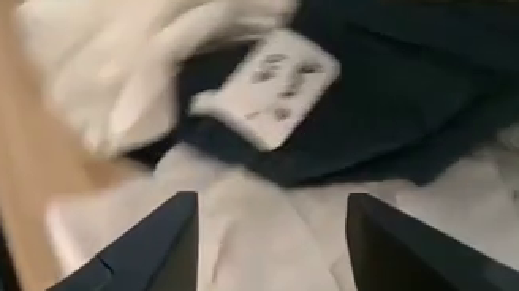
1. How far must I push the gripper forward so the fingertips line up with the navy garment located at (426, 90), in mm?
98 mm
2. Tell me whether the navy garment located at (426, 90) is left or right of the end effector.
right
